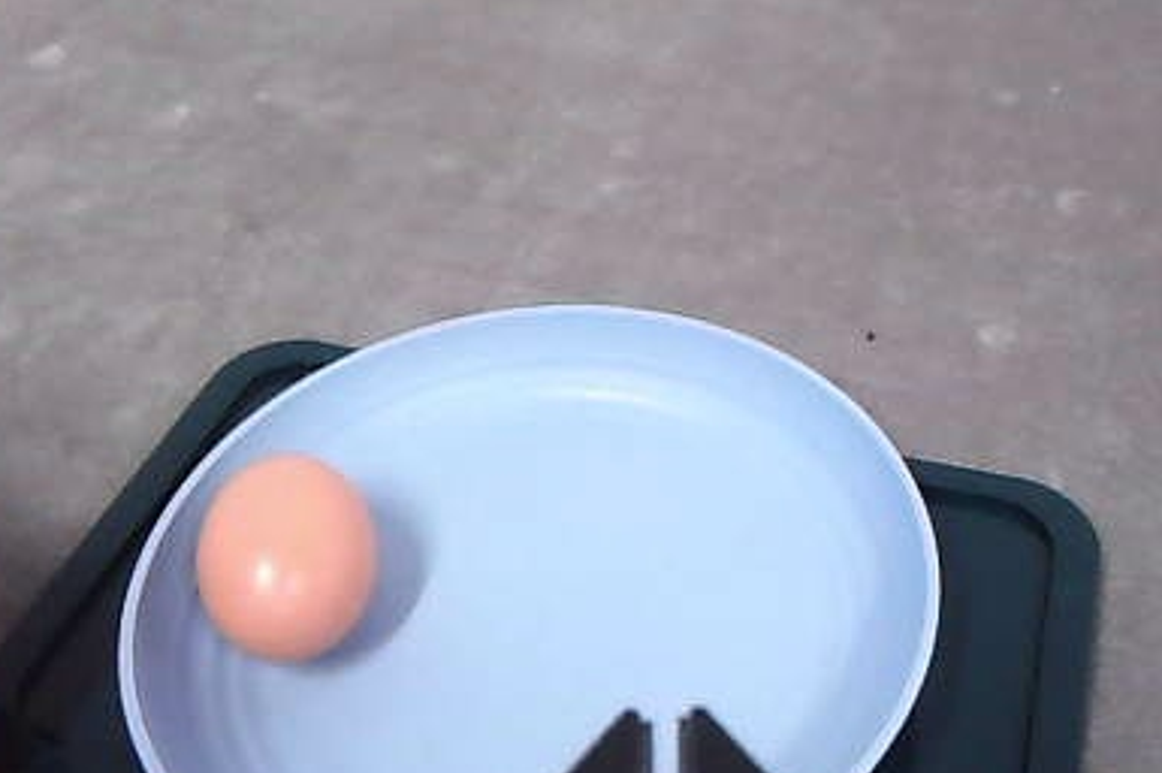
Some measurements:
Given that the egg won't move, must the light blue plate at x=638, y=514 go left or right to reach it?
A. right
B. left
Answer:
B
The gripper's maximum opening is 5.9 cm. Is the egg narrow enough to go between the fingers?
A. Yes
B. No
Answer:
A
